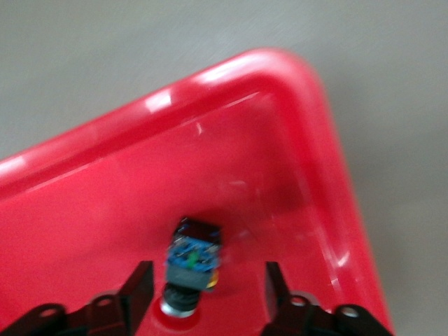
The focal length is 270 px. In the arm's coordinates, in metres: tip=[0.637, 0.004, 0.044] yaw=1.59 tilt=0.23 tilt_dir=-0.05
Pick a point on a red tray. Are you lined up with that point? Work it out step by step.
Red tray: at (232, 147)
Where the gripper would land: (211, 253)
Error right in the picture ≈ 0.015 m
Error up in the picture ≈ 0.067 m
Picture right, in the arm's axes = (cos(yaw), sin(yaw)) = (cos(1.59), sin(1.59)) = (-0.019, 1.000)
Picture up, in the arm's axes = (-sin(yaw), cos(yaw)) = (-1.000, -0.019)
Move = error right × picture right + error up × picture up = 0.015 × (-0.019, 1.000) + 0.067 × (-1.000, -0.019) = (-0.067, 0.014) m
Goal = tip + move = (0.637, 0.004) + (-0.067, 0.014) = (0.570, 0.018) m
Length of the move = √((-0.067)² + 0.014²) = 0.068 m
Lined up (within 0.02 m)? 0.068 ≥ 0.02, so no
